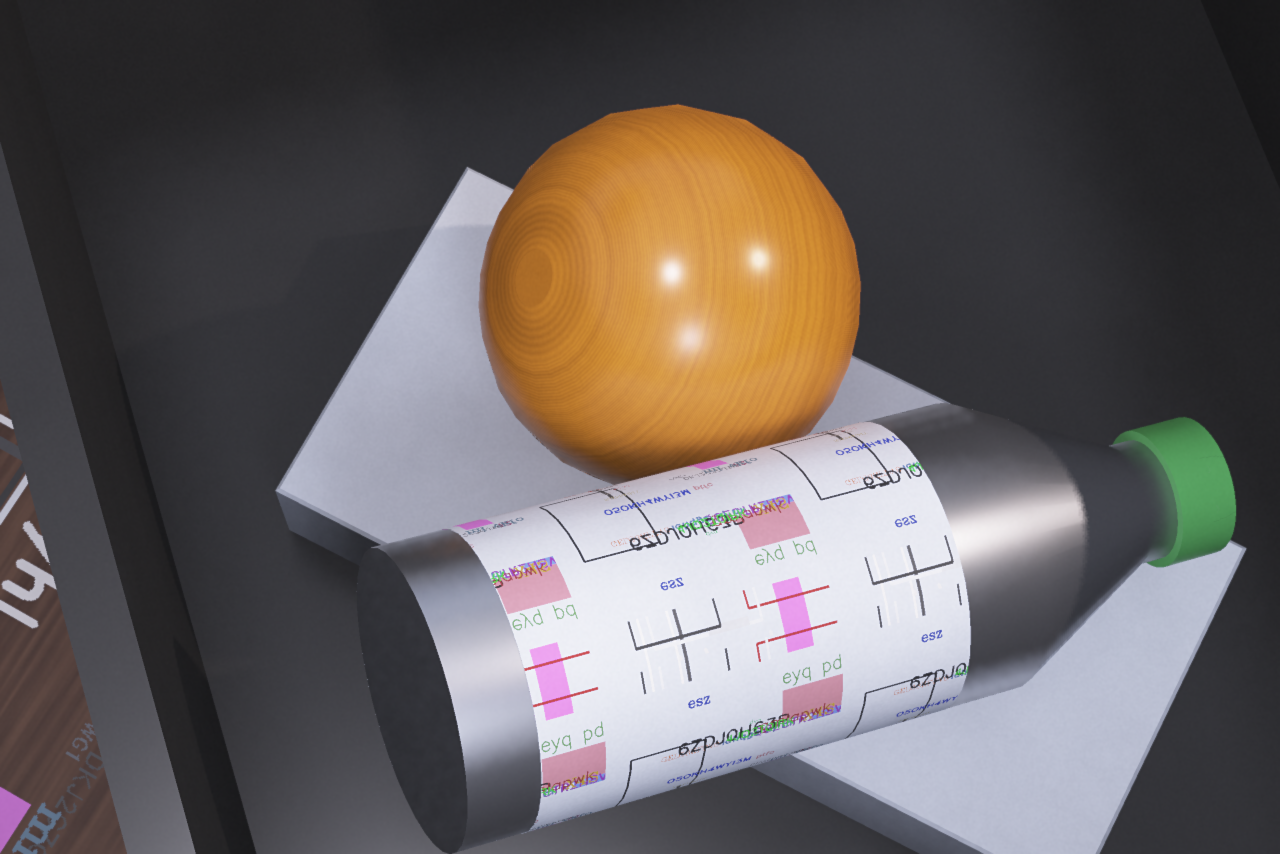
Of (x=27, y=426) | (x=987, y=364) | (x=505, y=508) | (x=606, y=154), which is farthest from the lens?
(x=987, y=364)

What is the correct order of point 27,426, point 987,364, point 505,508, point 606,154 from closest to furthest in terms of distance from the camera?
point 27,426 → point 606,154 → point 505,508 → point 987,364

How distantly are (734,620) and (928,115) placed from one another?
0.201m

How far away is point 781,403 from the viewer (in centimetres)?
62.6

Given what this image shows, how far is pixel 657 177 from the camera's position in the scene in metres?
0.619

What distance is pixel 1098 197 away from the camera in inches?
29.06

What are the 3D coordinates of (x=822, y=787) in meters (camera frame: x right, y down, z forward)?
(0.040, 0.079, 0.675)

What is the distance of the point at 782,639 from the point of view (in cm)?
59.1

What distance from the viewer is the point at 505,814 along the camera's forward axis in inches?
22.92

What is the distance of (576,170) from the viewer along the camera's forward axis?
62.8 cm

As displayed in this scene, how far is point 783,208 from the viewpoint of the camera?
24.49 inches

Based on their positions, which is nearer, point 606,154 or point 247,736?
point 606,154

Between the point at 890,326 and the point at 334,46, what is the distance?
153mm

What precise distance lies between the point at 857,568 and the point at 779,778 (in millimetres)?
105

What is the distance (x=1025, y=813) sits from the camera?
2.158 ft

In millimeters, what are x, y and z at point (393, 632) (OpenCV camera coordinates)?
(-48, 40, 597)

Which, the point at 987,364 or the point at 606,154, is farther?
the point at 987,364

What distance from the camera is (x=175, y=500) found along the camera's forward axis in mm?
713

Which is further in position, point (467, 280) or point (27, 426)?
point (467, 280)

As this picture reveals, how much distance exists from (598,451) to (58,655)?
0.499 ft

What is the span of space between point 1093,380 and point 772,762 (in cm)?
12.4

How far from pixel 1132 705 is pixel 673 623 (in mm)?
132

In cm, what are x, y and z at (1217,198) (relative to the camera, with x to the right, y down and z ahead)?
(13.9, -5.5, 73.8)
